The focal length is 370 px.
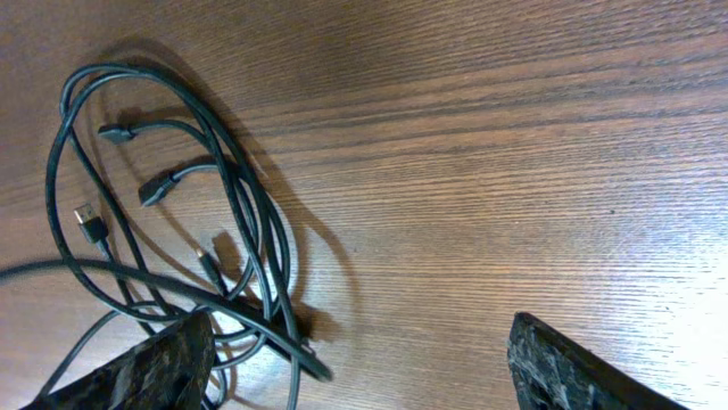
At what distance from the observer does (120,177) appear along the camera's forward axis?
0.29 meters

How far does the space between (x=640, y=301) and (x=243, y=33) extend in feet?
0.81

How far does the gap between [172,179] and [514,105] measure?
226 mm

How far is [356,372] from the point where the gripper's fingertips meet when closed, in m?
0.17

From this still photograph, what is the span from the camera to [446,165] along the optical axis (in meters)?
0.19

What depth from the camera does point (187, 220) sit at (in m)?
0.27

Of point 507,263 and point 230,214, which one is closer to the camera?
point 507,263

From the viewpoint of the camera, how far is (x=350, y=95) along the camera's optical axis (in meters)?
0.20

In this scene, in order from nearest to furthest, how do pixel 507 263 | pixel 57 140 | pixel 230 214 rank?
pixel 507 263
pixel 230 214
pixel 57 140

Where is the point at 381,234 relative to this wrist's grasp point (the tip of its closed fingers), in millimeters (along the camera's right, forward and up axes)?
(12, 119, 17)

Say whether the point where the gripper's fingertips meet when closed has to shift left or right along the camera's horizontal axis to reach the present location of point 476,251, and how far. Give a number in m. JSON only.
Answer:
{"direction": "right", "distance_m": 0.061}

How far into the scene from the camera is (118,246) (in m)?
0.31

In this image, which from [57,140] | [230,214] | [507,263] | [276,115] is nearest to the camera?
[507,263]

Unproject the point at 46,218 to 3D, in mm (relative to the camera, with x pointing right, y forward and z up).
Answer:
(-298, 346, -14)

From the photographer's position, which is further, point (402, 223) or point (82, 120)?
point (82, 120)

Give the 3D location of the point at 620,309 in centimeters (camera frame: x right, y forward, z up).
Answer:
(12.4, 17.4, -5.0)

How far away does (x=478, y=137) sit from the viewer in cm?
17.9

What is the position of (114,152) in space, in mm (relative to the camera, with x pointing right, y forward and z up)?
(-191, 284, 40)

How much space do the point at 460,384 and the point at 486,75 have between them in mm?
175

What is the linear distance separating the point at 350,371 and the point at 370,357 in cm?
2.1

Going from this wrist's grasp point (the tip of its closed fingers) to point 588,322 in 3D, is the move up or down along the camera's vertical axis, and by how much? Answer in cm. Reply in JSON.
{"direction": "down", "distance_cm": 2.4}

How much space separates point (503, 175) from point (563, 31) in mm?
66

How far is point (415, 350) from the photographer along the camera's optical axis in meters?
0.23

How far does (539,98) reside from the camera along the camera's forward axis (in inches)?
6.46

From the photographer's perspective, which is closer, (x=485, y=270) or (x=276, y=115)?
(x=485, y=270)

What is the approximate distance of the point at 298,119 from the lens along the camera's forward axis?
8.42 inches

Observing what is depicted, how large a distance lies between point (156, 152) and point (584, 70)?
267 millimetres
